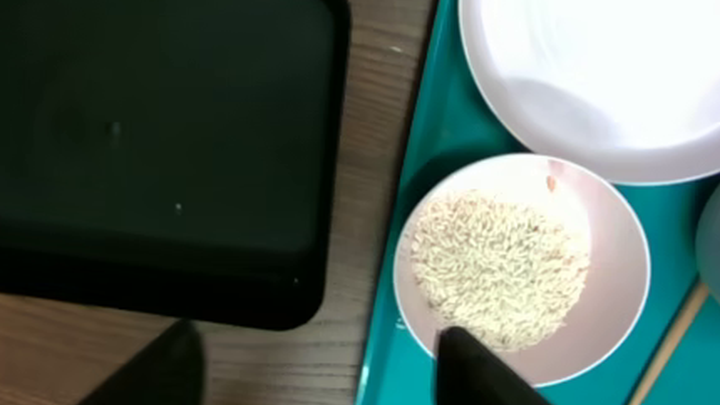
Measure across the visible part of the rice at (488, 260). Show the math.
Real span ≈ 9.6 cm
Endpoints: (415, 219), (571, 307)
Apparent span = √((571 - 415)² + (307 - 219)²) = 179 px
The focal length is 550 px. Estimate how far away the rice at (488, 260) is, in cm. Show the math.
Depth = focal length · real span / apparent span = 550 · 9.6 / 179 = 29.5 cm
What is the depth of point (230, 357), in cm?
34.1
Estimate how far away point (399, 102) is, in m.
0.30
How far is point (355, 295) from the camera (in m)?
0.33
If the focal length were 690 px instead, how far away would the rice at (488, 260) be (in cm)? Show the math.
Depth = focal length · real span / apparent span = 690 · 9.6 / 179 = 37.0 cm
